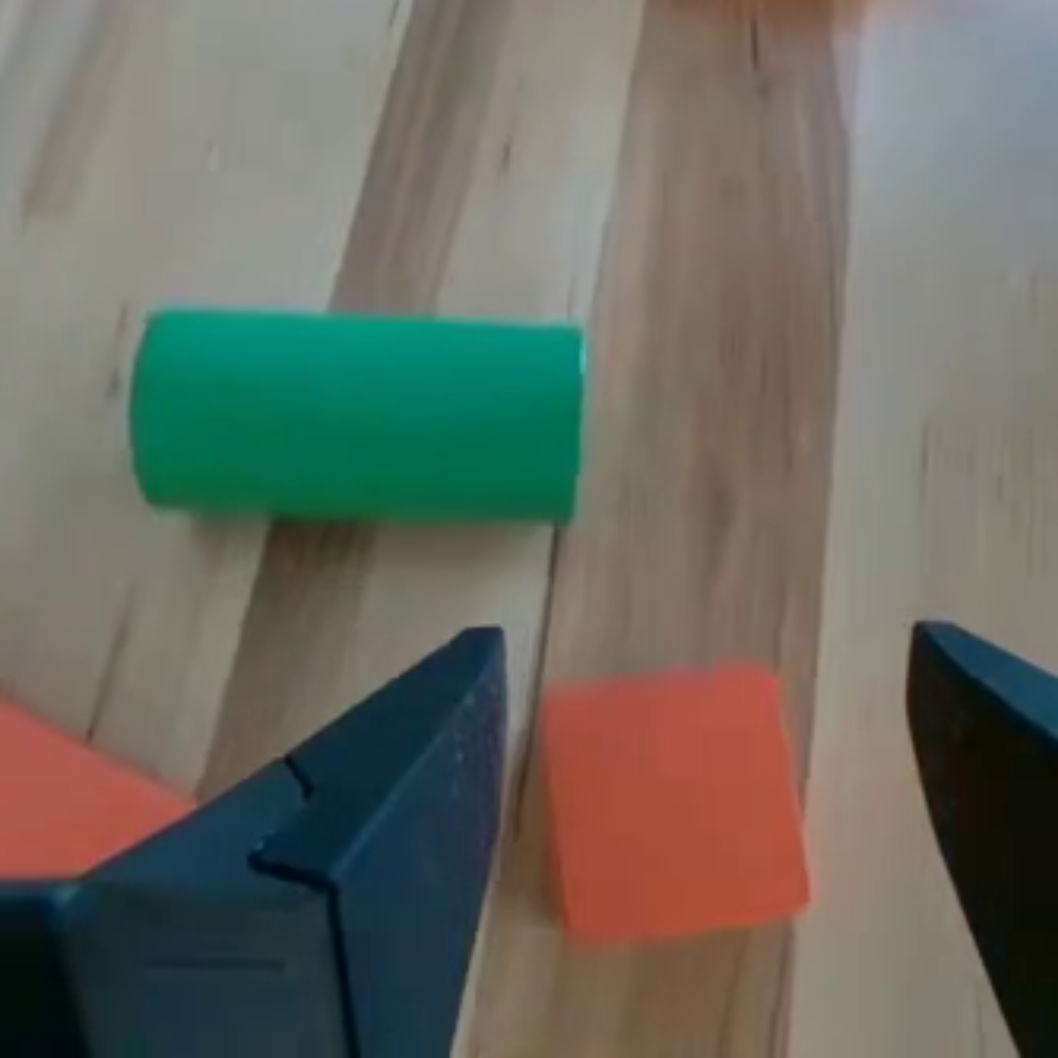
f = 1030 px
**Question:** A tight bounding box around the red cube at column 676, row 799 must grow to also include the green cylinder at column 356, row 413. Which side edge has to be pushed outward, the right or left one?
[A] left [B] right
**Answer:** A

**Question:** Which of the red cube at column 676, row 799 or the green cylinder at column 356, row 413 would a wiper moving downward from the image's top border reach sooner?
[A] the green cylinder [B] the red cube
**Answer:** A

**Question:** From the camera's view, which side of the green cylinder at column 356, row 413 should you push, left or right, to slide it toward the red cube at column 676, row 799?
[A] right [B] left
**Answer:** B

